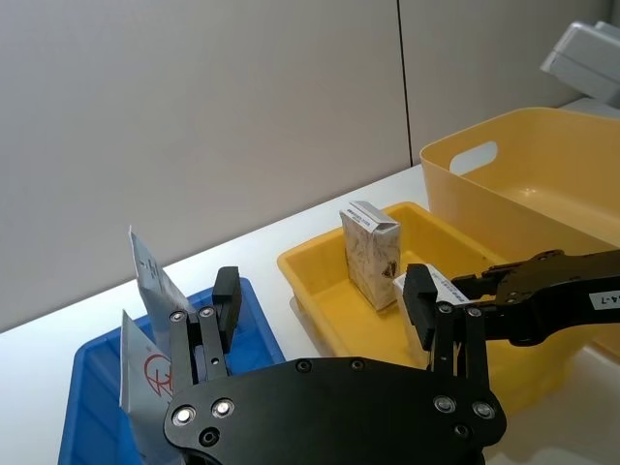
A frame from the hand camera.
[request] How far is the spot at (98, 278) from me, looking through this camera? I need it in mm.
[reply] about 560 mm
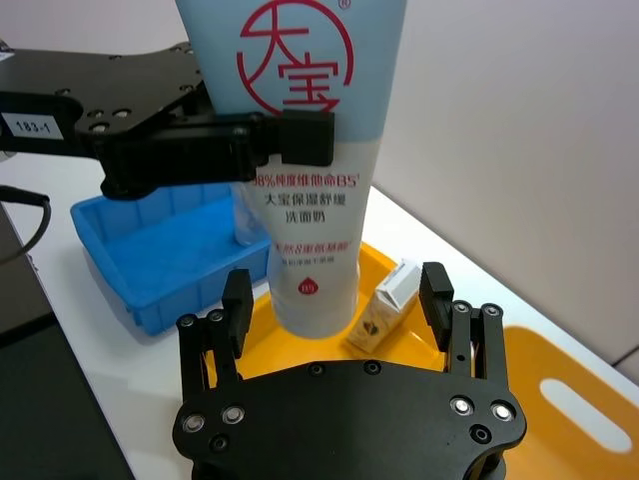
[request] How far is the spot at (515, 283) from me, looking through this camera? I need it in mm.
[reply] about 578 mm
